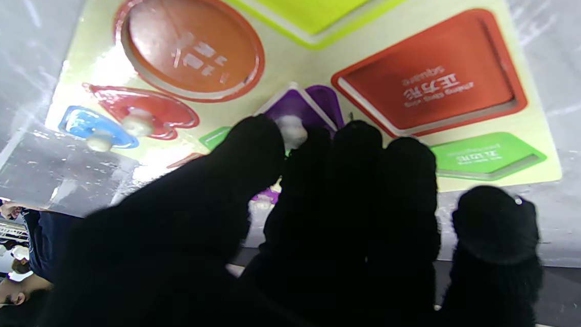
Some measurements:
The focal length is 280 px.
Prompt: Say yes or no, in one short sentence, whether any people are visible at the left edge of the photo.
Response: Yes, people are partly visible at the lower left edge.

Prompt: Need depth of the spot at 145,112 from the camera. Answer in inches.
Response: ~5.5 inches

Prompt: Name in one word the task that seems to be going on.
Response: Puzzle

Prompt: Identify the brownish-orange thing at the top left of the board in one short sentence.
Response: It is an oval recess with white writing in it.

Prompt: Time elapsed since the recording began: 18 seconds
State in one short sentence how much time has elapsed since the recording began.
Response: 18 seconds have elapsed since the recording began.

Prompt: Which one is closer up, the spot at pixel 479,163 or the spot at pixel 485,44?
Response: The spot at pixel 485,44

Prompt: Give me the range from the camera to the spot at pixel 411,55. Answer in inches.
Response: ~3.2 inches

